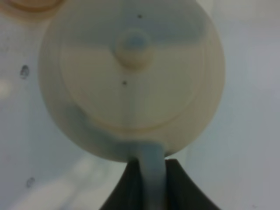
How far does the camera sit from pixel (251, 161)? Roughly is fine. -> 14 inches
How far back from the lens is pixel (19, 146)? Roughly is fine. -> 7 inches
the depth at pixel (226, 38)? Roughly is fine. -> 13 inches
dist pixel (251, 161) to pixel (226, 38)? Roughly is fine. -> 7 inches
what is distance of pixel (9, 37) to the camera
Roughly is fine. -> 6 inches
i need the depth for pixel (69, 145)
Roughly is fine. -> 8 inches
